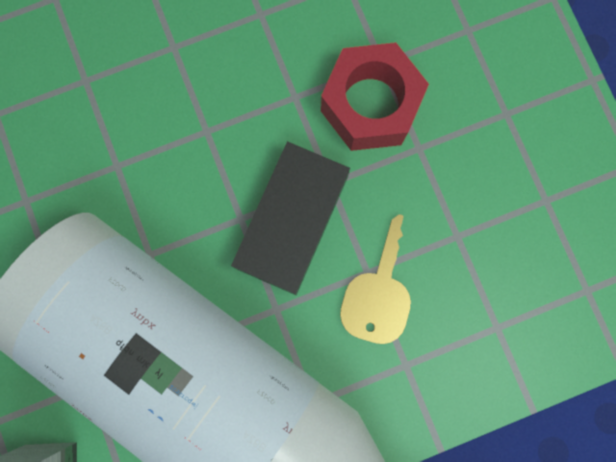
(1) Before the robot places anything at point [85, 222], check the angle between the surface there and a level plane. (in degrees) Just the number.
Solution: 65
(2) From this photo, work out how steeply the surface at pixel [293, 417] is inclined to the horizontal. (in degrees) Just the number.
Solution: 37
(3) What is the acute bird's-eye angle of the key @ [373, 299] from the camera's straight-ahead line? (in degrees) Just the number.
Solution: 17
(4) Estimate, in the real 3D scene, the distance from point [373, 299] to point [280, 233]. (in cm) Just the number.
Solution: 5
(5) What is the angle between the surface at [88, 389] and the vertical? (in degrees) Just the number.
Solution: 58
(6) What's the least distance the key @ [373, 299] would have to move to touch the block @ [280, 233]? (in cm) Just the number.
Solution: 2
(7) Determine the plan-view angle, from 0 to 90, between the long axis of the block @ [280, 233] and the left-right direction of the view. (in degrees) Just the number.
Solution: 67
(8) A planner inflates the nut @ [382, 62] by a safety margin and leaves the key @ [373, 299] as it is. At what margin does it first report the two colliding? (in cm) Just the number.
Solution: 3
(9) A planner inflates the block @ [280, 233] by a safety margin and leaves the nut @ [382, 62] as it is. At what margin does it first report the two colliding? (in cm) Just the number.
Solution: 1
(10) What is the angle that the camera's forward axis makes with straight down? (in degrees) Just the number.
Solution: 8
